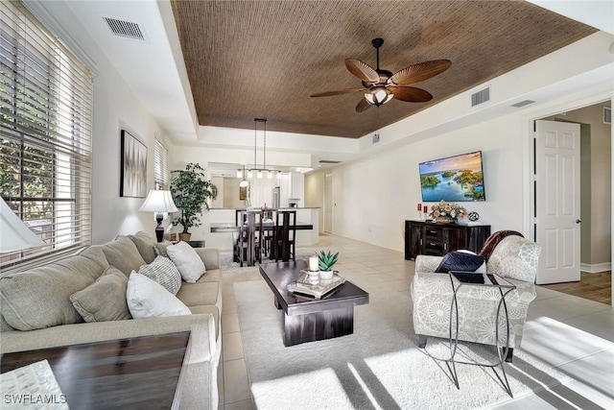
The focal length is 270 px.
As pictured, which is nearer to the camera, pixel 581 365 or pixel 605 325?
pixel 581 365

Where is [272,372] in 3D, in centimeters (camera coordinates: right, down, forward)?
(-24, 116, 187)

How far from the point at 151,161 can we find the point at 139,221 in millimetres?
1116

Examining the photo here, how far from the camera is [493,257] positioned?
2.31 meters

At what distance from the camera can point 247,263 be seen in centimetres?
496

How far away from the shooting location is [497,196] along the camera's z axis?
433 centimetres

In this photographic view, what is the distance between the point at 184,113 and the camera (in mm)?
4047

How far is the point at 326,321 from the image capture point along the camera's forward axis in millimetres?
2312

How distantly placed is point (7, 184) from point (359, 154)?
6.77 meters

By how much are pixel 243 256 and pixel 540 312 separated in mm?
4227

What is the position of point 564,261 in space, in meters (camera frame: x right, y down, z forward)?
(3.77, 0.83, 3.95)

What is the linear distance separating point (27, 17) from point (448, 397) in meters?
3.27

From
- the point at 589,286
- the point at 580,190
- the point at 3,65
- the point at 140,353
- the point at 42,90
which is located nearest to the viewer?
the point at 140,353

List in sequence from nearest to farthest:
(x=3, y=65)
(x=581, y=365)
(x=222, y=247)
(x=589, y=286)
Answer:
(x=3, y=65), (x=581, y=365), (x=589, y=286), (x=222, y=247)

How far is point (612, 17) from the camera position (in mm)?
1972

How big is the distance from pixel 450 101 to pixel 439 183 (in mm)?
1510

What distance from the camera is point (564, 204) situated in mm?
3947

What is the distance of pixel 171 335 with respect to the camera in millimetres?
1139

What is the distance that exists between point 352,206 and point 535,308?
5.93m

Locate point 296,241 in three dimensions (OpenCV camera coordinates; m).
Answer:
(-0.28, 1.00, 7.42)

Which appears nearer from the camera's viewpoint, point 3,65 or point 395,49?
point 3,65

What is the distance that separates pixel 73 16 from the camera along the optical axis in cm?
189
